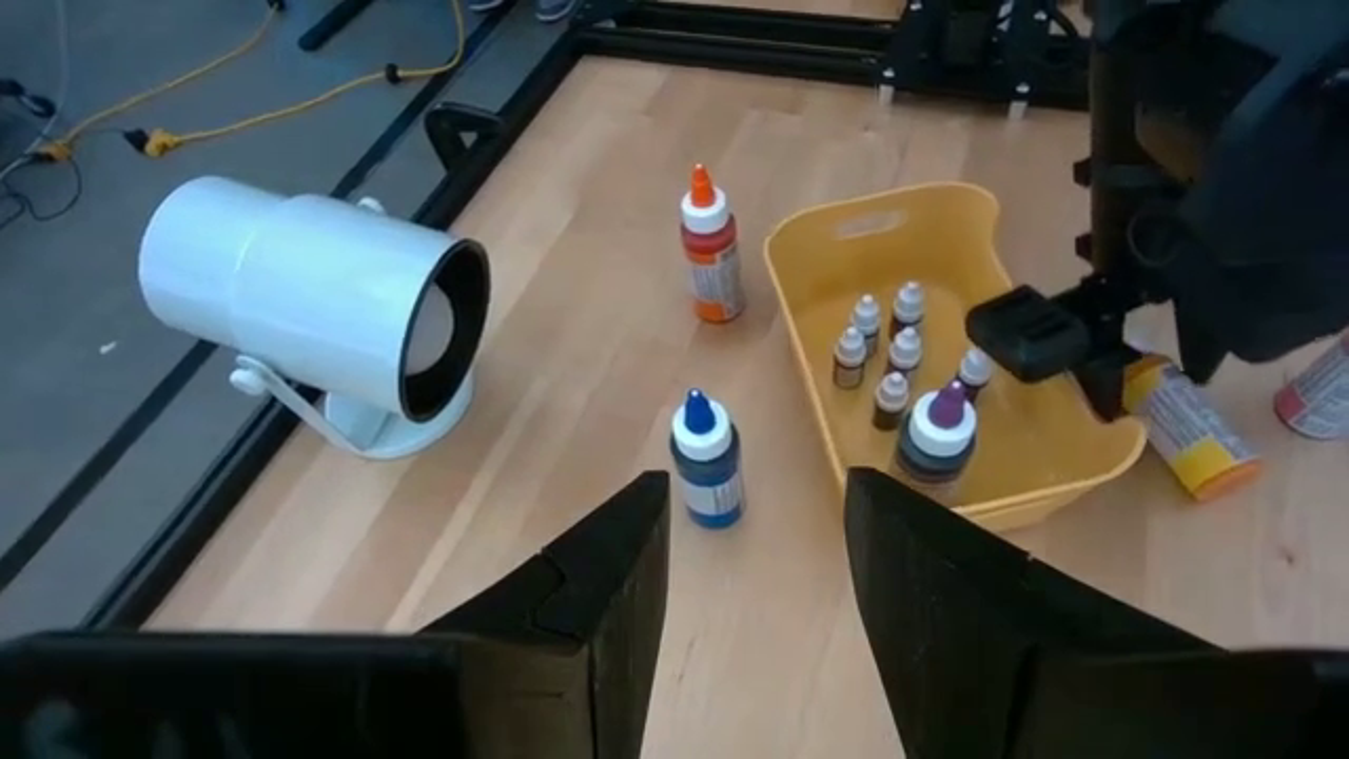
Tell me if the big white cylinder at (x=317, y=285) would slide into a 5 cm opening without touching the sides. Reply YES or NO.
NO
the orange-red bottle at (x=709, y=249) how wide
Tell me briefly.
Somewhere near 3.4 cm.
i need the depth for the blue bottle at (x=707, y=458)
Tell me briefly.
Estimated at 32.6 cm.
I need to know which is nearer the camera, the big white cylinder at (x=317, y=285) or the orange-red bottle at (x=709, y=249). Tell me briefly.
Looks like the big white cylinder.
